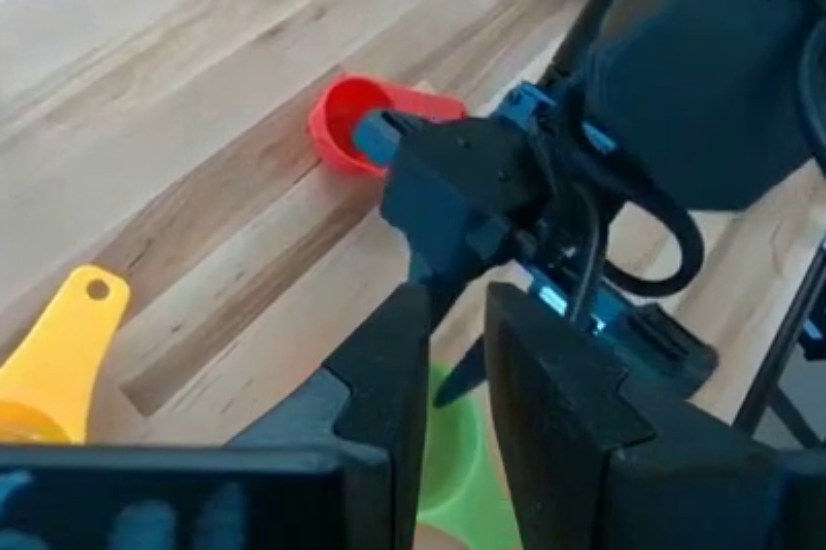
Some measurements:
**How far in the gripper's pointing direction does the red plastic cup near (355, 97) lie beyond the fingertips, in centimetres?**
32.4 cm forward.

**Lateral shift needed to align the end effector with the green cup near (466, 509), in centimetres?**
Around 2.2 cm to the right.

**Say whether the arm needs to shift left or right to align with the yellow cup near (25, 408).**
Left, judging by the image.

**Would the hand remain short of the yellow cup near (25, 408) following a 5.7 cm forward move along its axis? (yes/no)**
Yes

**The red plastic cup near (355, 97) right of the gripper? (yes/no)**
No

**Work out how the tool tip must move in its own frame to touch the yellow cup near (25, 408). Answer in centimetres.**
Measured from the fingertips in the tool frame, the yellow cup near (25, 408) lies 17.5 cm to the left, 12.8 cm down and 14.1 cm forward.

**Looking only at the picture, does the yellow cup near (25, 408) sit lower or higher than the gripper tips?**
In the picture, the yellow cup near (25, 408) appears lower than the gripper tips.

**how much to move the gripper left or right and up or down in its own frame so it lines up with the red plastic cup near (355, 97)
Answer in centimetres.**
Shift 4.2 cm to the left and 2.9 cm down.

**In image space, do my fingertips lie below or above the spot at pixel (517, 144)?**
The fingertips appear below the spot at pixel (517, 144) in the shot.

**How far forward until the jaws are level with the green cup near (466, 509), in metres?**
Still 0.174 m.

